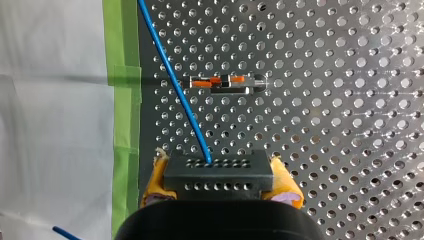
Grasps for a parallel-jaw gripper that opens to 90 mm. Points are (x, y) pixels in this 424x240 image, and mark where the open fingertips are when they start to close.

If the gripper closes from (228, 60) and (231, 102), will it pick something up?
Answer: Yes

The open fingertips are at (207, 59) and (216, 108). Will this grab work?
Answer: Yes

